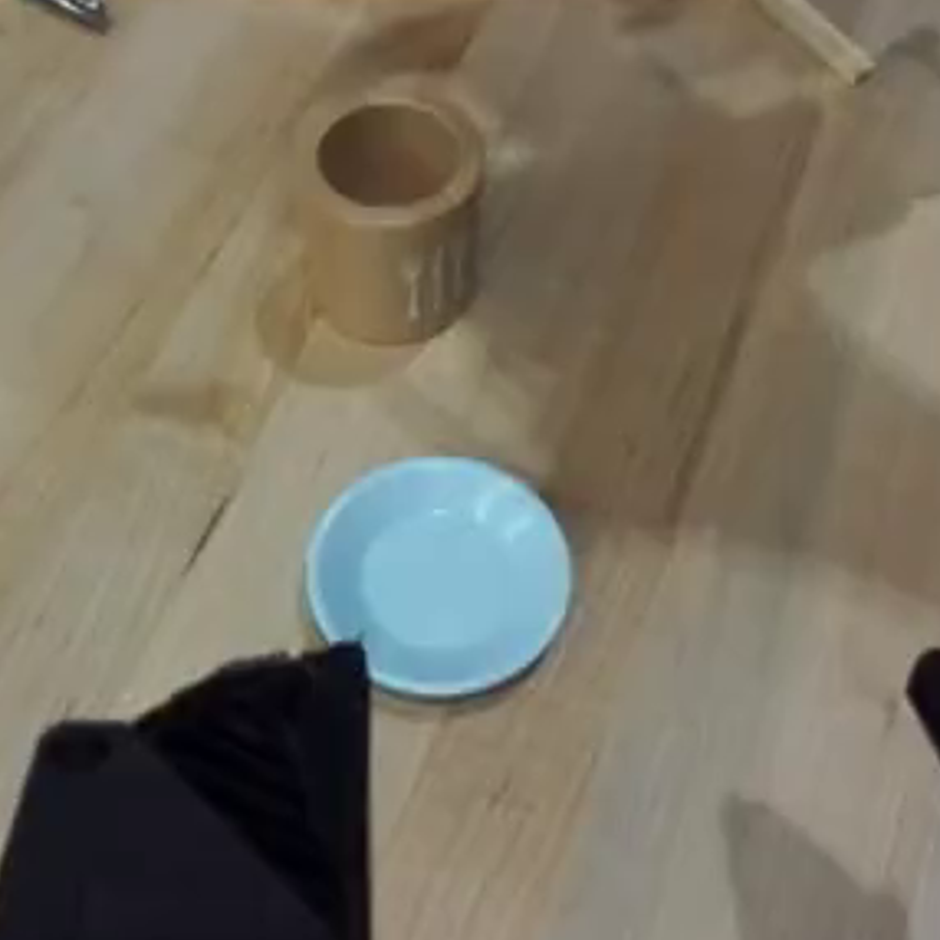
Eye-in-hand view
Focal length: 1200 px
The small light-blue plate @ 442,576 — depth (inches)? 14.3
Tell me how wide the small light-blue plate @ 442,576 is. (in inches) 3.1
